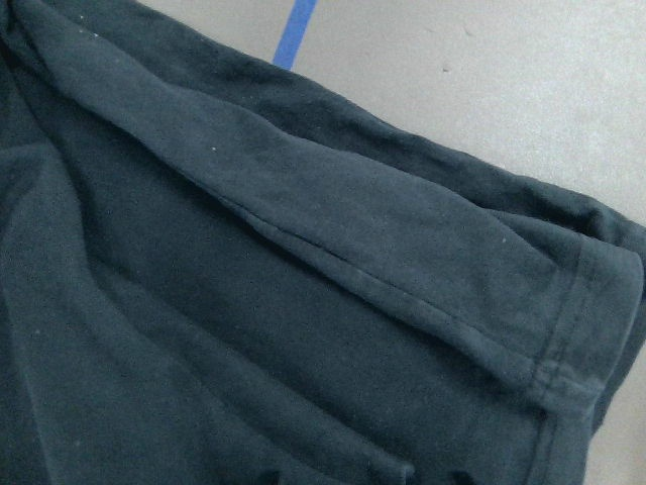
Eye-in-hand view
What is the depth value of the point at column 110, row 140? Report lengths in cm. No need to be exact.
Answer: 21 cm
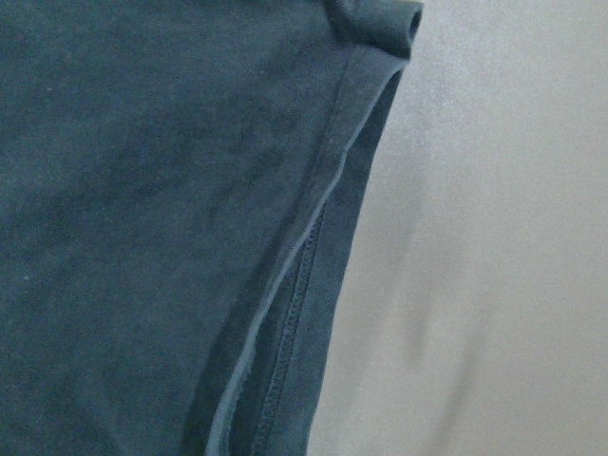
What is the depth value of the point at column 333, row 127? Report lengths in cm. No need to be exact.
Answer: 18 cm
